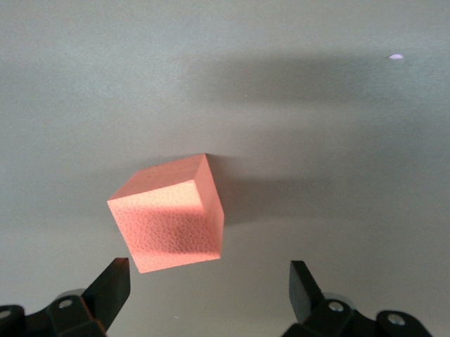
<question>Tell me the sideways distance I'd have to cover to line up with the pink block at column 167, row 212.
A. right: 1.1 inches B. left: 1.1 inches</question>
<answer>B. left: 1.1 inches</answer>
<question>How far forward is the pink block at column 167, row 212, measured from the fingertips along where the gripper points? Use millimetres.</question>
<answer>18 millimetres.</answer>
